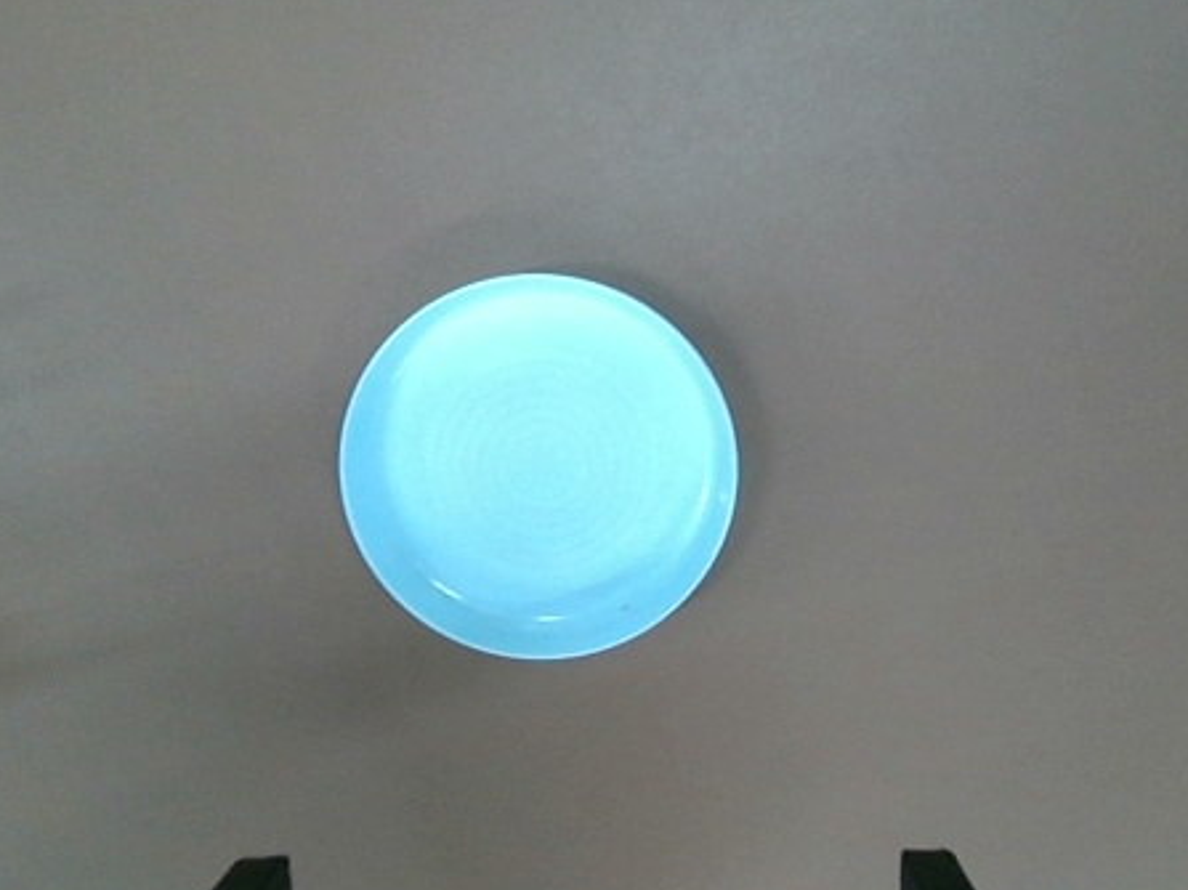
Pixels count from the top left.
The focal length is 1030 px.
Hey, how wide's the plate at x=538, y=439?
186 millimetres.
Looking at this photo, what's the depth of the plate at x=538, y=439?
492 millimetres.
